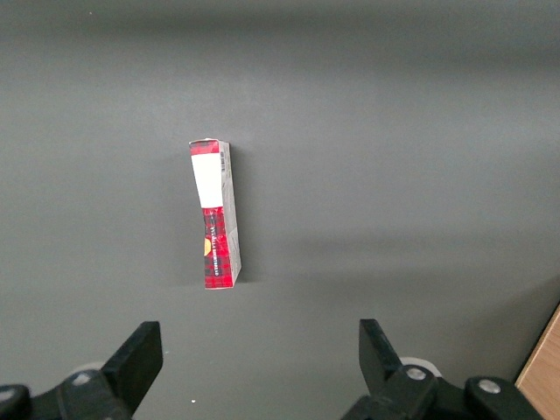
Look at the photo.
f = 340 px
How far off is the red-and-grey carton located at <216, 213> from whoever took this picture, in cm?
46.5 centimeters

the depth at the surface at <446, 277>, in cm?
55.6 centimeters

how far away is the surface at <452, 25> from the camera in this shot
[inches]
19.0 inches

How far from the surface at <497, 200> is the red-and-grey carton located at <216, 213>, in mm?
435 millimeters

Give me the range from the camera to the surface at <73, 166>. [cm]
51.8 centimeters

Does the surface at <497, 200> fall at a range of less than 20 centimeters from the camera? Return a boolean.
False

